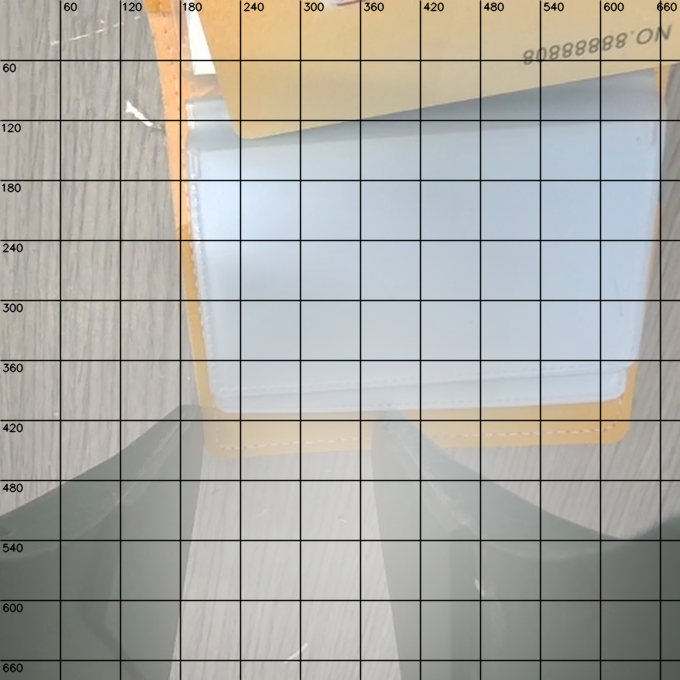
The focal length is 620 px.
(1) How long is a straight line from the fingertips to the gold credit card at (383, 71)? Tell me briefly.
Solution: Measured from the fingertips, the gold credit card at (383, 71) is 8 cm away.
